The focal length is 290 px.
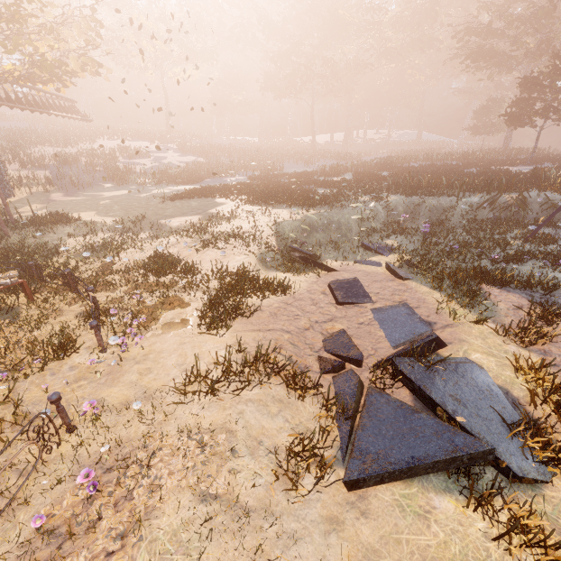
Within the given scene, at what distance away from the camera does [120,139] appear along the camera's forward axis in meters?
47.3

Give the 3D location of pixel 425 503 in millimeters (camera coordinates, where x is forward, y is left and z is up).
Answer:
(3661, -1825, -2817)

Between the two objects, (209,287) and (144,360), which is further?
(209,287)

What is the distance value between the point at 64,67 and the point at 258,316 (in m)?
26.3

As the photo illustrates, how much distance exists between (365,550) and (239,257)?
897 cm

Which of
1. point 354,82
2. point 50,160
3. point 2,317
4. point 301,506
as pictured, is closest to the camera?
point 301,506

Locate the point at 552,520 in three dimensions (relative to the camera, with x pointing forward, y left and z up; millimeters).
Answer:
(3446, -3215, -2843)

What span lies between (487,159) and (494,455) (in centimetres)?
3827

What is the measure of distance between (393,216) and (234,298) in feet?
37.9

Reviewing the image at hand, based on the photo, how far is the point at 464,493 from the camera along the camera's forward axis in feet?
12.3

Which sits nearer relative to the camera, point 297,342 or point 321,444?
point 321,444

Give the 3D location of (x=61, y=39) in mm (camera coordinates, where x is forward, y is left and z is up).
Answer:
(20099, 15355, 16928)

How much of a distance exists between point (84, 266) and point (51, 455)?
27.2ft

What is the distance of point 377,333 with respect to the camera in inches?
271

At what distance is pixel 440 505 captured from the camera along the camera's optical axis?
3.64 metres

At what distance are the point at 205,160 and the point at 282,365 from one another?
38.7 m

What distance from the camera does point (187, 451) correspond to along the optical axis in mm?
4011

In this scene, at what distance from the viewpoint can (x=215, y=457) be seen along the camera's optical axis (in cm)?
400

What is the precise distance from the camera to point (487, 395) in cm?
503

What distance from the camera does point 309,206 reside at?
1532 centimetres

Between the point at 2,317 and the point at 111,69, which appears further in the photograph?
the point at 111,69

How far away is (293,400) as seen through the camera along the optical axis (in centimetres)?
506

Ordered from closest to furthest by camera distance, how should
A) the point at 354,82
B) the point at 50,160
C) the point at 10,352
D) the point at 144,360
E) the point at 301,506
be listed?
the point at 301,506 → the point at 144,360 → the point at 10,352 → the point at 50,160 → the point at 354,82
